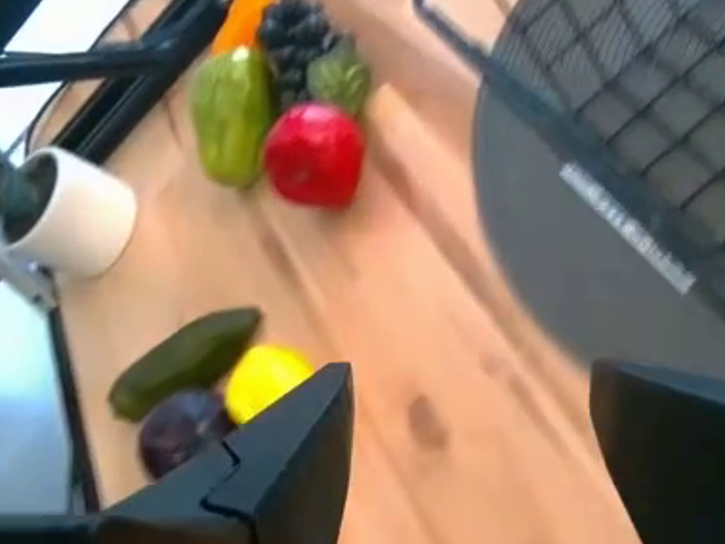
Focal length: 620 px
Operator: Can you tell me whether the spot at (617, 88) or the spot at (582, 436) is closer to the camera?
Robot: The spot at (582, 436)
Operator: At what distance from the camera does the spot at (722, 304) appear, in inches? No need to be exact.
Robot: Around 11 inches
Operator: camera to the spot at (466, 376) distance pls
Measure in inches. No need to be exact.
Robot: Around 13 inches
